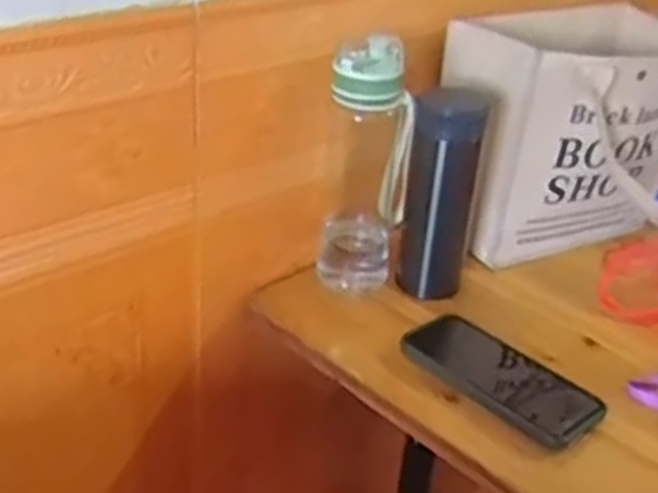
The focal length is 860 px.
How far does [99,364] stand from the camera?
2.351 ft

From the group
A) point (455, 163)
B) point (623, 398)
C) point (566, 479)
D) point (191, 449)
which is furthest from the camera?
point (191, 449)

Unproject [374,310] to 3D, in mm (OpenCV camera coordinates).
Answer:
(43, 61, 807)

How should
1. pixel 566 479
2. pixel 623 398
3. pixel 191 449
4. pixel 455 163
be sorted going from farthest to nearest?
pixel 191 449, pixel 455 163, pixel 623 398, pixel 566 479

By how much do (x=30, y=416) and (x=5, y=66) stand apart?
28.7 centimetres

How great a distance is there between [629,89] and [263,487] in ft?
1.957

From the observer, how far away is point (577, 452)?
0.645 m

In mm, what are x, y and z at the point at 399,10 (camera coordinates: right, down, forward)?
(72, -243, 886)

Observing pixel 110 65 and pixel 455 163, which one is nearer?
pixel 110 65

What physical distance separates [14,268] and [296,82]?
287 millimetres

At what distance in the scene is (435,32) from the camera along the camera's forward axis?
2.963 feet

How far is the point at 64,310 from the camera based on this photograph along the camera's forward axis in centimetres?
67.3

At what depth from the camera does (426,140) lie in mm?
759

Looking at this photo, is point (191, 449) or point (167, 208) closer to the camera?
point (167, 208)

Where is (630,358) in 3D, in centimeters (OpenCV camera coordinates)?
(26.5, 9.9, 75.7)

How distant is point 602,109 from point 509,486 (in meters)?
0.381

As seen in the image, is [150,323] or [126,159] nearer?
[126,159]

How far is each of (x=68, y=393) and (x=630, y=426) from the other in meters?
0.455

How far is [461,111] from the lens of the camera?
0.736m

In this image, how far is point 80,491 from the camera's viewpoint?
76.7cm

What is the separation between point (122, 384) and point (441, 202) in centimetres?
33.0

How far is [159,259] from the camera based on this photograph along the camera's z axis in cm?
73.5

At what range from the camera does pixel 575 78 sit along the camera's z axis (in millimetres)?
795
